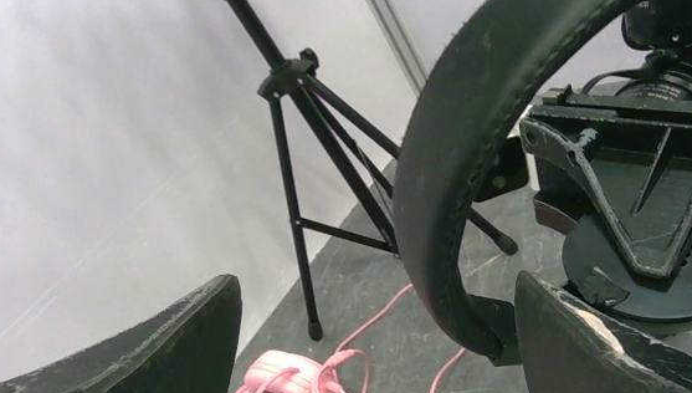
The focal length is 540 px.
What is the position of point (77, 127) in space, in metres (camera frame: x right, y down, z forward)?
(-0.316, -0.081, 0.660)

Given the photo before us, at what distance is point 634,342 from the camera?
0.291 ft

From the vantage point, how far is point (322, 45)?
2.994 ft

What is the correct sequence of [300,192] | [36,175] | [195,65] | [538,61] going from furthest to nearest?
1. [300,192]
2. [195,65]
3. [36,175]
4. [538,61]

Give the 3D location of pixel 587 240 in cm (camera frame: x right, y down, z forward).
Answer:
(10.8, 2.0, 23.1)

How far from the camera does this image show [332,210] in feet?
2.98

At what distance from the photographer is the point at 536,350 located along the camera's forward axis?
0.12 metres

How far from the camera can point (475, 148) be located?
126 mm

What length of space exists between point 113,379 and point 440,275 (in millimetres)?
94

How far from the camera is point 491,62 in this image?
127 millimetres

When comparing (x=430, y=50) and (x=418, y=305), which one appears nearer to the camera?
(x=418, y=305)

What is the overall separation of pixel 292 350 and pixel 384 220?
20.6cm

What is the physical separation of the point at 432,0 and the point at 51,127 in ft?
2.04

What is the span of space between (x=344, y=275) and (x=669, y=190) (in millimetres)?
567

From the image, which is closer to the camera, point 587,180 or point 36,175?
point 587,180

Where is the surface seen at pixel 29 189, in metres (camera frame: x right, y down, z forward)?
(-0.354, -0.007, 0.626)

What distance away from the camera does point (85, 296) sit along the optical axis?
0.66m

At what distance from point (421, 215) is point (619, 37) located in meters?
0.77

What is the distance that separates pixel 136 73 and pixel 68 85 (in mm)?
81

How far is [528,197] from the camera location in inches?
26.83

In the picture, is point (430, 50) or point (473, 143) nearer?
point (473, 143)

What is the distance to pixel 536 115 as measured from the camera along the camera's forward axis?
287mm

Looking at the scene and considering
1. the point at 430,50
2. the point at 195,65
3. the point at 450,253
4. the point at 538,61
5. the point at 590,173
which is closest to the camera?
the point at 538,61
